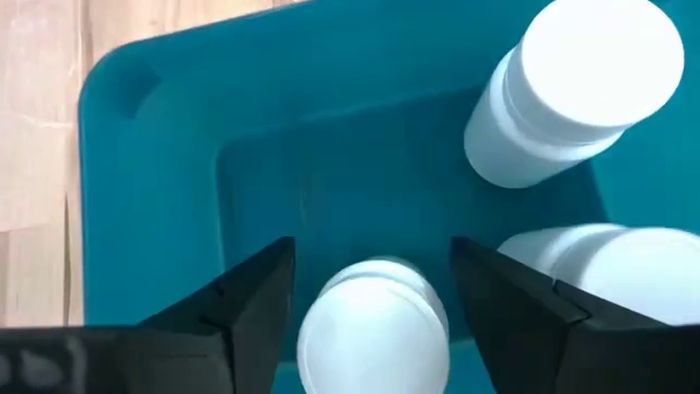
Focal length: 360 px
Q1. Which sits closer to the frame's right border: the white pill bottle at (588, 72) or the round cap at (373, 345)?
A1. the white pill bottle

Q2. Compared with panning left, does panning the camera right carry less or more chance of the white pill bottle at (588, 72) blocking the middle of the view?
A2. more

